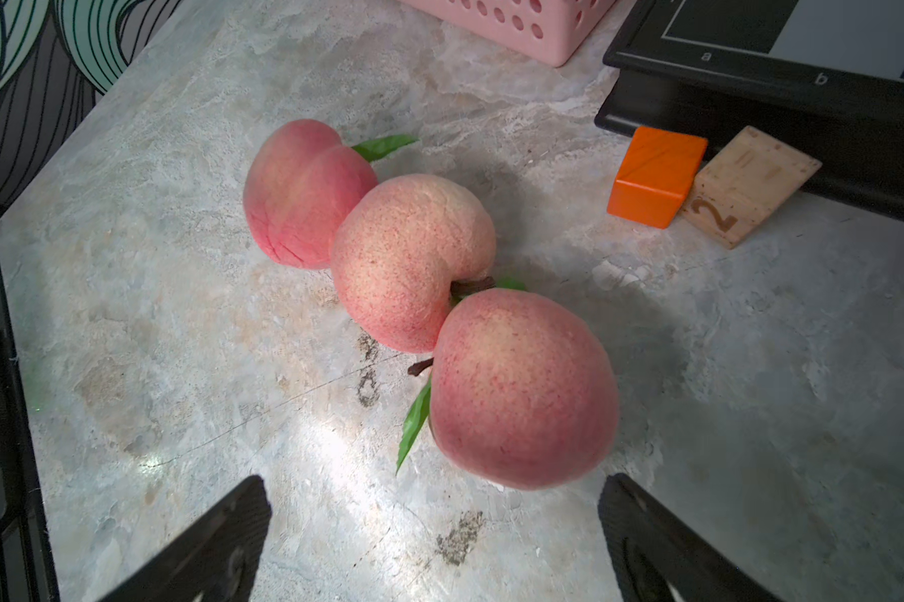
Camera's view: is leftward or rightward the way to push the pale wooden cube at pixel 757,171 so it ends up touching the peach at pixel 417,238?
leftward
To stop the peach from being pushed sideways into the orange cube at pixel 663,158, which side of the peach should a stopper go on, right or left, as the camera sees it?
right
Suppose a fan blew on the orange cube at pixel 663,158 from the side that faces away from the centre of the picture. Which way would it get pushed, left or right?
left
